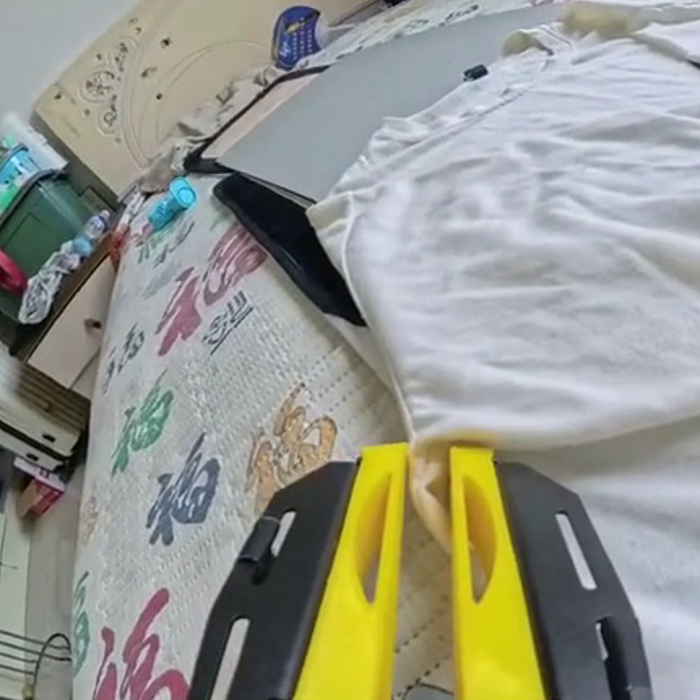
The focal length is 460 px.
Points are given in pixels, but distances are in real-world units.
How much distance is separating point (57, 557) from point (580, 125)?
2.536 meters

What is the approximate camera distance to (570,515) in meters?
0.085

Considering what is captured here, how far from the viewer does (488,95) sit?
415 millimetres

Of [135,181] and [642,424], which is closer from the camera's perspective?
[642,424]

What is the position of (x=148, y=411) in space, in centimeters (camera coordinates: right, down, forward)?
(-22.6, 6.1, 48.8)

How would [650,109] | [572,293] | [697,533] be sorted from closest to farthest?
1. [697,533]
2. [572,293]
3. [650,109]

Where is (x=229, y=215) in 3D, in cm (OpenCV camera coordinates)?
(-20.5, -23.1, 76.4)

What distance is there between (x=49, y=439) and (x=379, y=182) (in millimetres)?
2302

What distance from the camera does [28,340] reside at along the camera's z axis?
5.452 feet

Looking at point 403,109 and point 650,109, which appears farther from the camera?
point 403,109

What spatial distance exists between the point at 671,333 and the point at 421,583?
15.4 cm

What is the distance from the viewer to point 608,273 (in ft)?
0.649

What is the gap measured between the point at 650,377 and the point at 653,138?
0.194 m

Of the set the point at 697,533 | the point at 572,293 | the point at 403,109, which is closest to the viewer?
the point at 697,533

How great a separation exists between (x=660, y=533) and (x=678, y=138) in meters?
0.252

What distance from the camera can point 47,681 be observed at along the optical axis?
1.387 metres

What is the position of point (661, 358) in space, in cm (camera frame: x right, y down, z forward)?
(12.5, -0.1, 15.8)

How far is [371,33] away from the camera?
1369 millimetres

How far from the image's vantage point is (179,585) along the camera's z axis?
0.926 ft

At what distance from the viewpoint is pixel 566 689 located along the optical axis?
0.165 ft

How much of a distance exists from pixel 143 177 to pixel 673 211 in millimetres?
1986

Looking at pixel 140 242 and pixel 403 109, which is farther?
pixel 140 242

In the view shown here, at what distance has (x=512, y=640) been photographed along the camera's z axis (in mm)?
61
